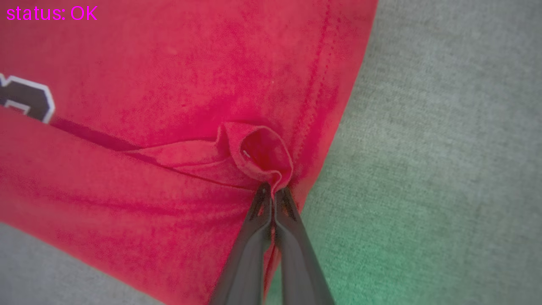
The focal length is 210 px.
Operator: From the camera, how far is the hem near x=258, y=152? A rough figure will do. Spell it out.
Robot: Nine centimetres.
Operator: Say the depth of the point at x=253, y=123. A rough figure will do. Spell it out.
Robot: Nine centimetres.
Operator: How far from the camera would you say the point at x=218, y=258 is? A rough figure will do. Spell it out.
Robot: Nine centimetres.
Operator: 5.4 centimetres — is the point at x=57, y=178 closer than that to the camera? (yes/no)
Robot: No.
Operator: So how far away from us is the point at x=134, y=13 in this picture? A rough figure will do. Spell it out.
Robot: Ten centimetres.
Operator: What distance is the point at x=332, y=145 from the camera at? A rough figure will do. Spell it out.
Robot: Nine centimetres.
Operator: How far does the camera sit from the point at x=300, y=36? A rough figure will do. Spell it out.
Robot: Nine centimetres.
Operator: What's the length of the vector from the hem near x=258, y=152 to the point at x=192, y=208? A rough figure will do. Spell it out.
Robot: Four centimetres.
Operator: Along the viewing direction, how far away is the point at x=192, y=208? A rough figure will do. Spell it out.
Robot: Ten centimetres.
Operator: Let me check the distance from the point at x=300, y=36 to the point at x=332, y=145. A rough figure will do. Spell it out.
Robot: Five centimetres.
